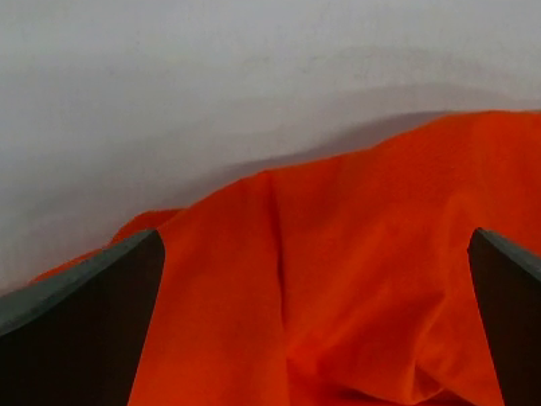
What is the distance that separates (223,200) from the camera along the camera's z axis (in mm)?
243

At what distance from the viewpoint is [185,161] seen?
0.900ft

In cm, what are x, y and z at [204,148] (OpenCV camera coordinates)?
(-3.3, -2.8, 27.6)

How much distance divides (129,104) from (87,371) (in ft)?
0.605

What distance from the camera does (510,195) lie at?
0.869ft

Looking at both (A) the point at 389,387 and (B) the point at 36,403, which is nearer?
(B) the point at 36,403

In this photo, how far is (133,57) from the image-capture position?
0.885ft

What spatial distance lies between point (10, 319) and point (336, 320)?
0.182 metres

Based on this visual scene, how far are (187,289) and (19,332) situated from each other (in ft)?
0.527

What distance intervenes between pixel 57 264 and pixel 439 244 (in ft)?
0.598

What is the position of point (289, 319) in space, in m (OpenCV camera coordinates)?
(0.009, 0.054, 0.247)

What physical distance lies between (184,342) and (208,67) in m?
0.137

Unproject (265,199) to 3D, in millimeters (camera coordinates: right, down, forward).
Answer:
(-2, -2, 240)

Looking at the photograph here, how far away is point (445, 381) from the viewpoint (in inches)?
10.75

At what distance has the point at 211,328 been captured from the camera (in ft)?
0.808

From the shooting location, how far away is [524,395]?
109mm

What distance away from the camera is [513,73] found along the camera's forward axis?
307 millimetres

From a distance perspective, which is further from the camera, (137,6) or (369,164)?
(137,6)

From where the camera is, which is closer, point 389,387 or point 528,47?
point 389,387

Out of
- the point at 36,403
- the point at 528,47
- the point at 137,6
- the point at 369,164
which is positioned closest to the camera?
the point at 36,403

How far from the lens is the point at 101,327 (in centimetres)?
11.4

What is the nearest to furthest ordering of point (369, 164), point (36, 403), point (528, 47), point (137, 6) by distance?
point (36, 403), point (369, 164), point (137, 6), point (528, 47)

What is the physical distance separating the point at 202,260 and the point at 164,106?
83 mm
